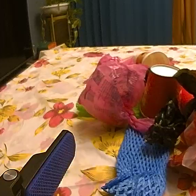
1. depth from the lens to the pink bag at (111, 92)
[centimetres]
Its depth is about 29.6 centimetres.
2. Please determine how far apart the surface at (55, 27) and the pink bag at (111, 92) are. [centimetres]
The distance is about 204.2 centimetres.
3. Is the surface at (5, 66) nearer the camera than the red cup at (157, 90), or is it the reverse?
The red cup at (157, 90), I think.
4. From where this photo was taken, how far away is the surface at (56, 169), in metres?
That's 0.096 metres.
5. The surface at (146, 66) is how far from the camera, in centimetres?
33.7 centimetres.
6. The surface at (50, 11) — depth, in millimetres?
2011 millimetres, roughly.
